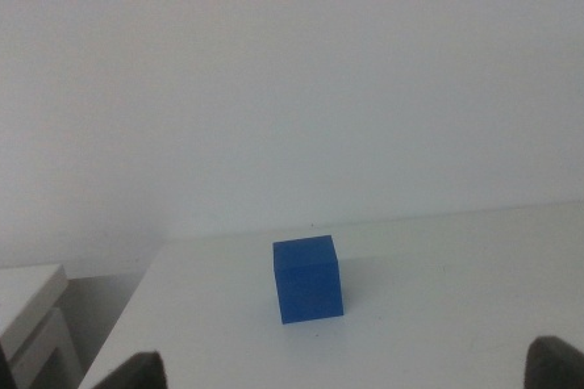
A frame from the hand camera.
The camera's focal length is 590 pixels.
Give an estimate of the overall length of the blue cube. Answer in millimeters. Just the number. 69
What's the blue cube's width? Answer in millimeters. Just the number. 49
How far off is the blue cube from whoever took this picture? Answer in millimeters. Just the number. 482
